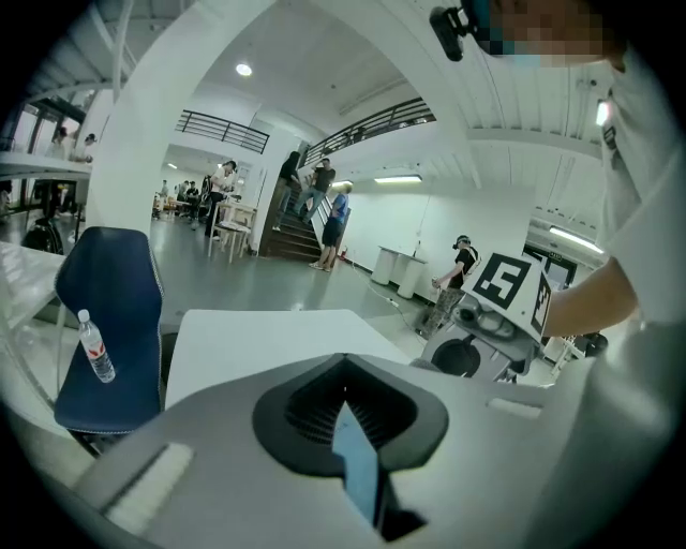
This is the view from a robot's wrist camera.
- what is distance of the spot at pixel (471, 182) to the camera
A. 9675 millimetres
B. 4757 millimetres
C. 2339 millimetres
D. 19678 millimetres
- C
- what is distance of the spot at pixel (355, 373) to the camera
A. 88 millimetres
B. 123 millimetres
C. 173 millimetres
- A
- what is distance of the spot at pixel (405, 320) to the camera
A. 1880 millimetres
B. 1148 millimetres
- A
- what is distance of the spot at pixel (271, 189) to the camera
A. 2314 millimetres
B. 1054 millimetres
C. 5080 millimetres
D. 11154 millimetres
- A
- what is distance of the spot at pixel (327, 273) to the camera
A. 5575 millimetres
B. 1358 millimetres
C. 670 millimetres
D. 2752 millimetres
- D
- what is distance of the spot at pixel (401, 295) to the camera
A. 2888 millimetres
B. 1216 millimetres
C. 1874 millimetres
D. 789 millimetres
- A
